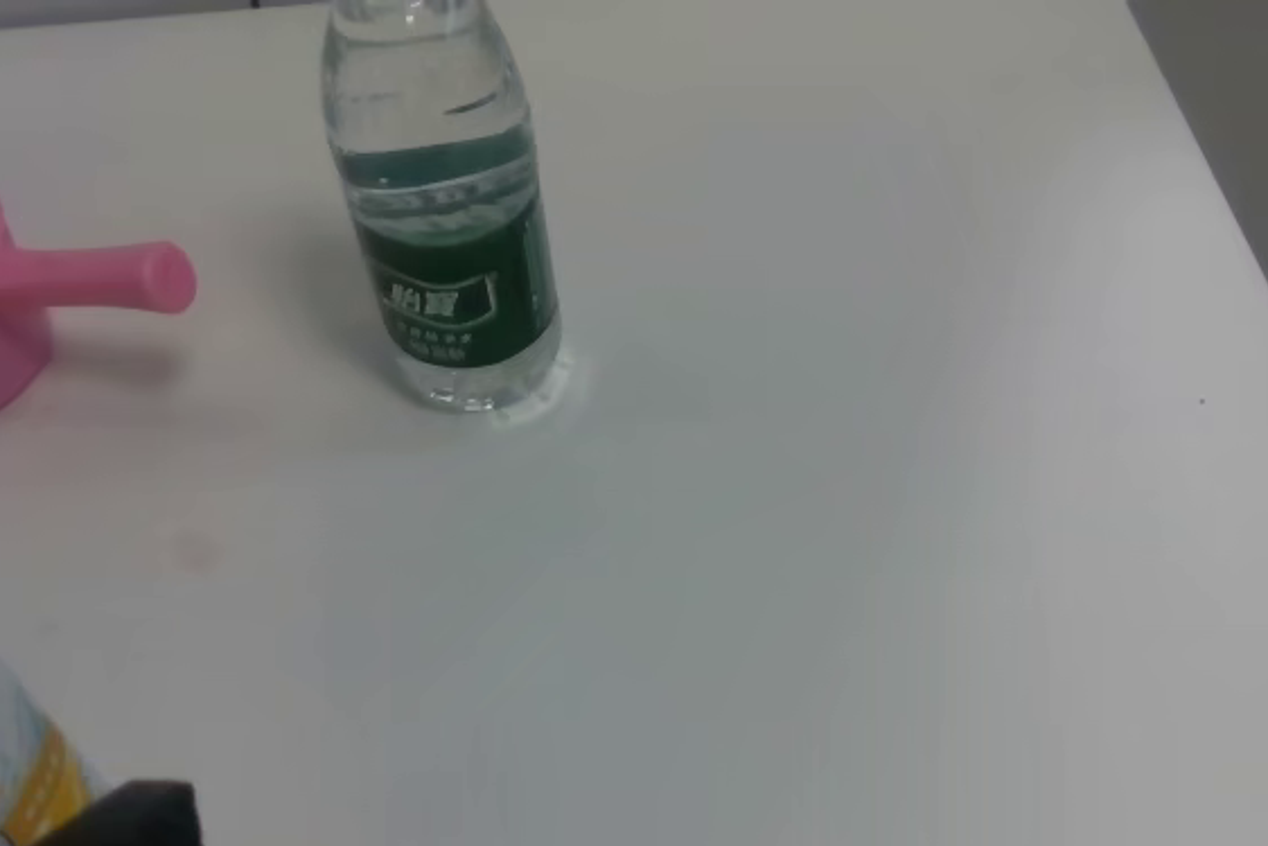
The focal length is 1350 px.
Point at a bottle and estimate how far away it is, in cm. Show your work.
Pixel: (425, 102)
Edges: (352, 214), (537, 185)
Apparent size = sqrt((537 - 352)**2 + (214 - 185)**2) = 187 px
Real size ~ 5.8 cm
Distance from the camera = focal length * real size / apparent size = 1350 * 5.8 / 187 = 41.9 cm
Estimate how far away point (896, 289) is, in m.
0.515
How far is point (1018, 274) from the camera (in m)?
0.519
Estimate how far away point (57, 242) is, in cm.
54.2
